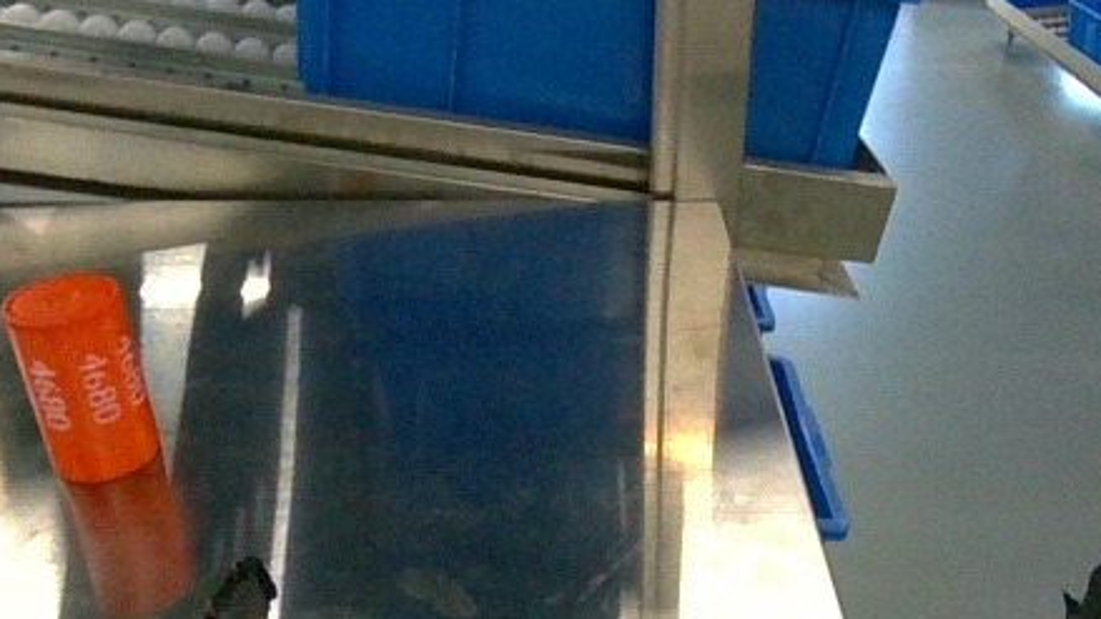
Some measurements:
* **camera range to the capacitor at (84, 379):** 42 cm
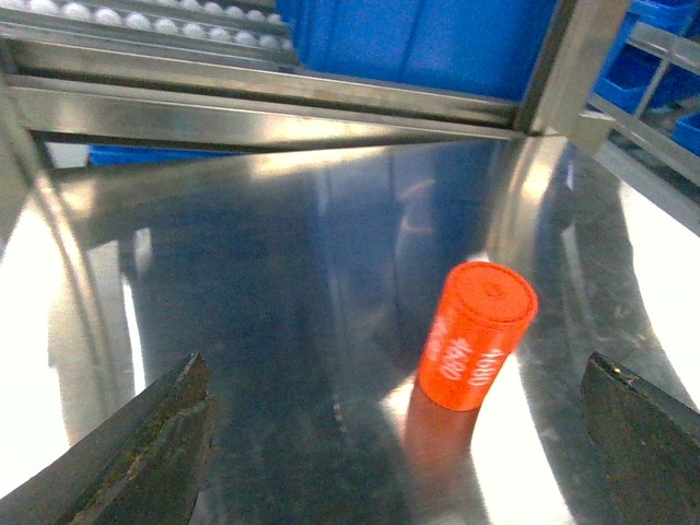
* **camera range to the capacitor at (478, 336):** 22 cm
